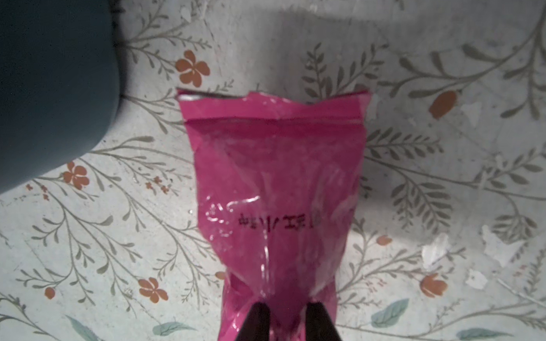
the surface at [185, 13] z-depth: 0.108 m
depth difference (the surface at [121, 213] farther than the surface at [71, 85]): 0.052 m
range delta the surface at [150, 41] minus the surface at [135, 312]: -0.057 m
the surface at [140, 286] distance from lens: 0.162 m
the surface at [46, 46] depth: 0.087 m
